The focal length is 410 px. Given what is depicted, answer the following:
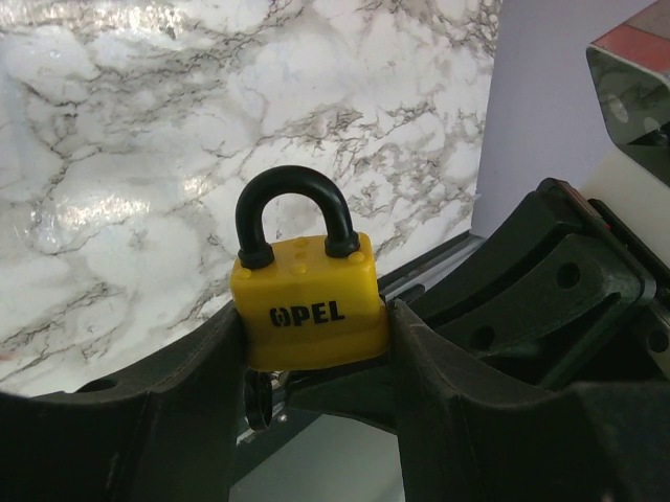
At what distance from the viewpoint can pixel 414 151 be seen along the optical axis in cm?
51.3

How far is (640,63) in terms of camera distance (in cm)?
10.6

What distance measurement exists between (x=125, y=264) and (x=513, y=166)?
0.593 metres

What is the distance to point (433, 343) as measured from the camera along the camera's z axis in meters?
0.100

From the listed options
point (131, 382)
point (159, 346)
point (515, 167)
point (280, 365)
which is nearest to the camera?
point (131, 382)

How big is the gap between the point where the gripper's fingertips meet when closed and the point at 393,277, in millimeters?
426

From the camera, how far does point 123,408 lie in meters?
0.060

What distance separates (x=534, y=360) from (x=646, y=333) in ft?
0.108

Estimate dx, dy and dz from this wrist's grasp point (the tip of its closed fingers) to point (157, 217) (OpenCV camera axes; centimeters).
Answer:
(-12.5, -4.7, 14.8)

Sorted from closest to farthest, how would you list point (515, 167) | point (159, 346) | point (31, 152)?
point (31, 152)
point (159, 346)
point (515, 167)

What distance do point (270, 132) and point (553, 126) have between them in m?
0.465

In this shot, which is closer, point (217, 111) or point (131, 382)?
point (131, 382)

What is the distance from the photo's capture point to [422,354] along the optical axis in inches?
3.69

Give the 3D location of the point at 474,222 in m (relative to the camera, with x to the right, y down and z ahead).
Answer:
(0.245, -0.060, 0.732)

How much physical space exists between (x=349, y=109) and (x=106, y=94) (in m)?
0.226

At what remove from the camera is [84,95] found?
0.241m

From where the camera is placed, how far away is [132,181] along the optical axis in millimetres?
277

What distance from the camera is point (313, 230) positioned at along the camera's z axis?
16.65 inches

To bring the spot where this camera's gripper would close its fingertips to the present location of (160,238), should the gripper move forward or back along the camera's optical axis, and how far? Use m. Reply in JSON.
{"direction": "forward", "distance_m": 0.155}

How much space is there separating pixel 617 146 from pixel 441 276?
544mm

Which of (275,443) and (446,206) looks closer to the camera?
(275,443)

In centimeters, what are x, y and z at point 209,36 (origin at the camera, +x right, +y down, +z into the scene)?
(-9.0, -15.5, 28.6)

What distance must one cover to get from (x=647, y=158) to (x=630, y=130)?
1.0cm

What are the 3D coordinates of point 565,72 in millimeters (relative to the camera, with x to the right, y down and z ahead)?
(322, -259, 573)

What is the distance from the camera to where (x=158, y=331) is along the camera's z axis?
1.067 ft

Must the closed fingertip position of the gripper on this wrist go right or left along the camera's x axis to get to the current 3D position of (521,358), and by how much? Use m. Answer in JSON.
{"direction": "right", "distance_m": 0.067}

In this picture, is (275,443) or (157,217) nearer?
(157,217)
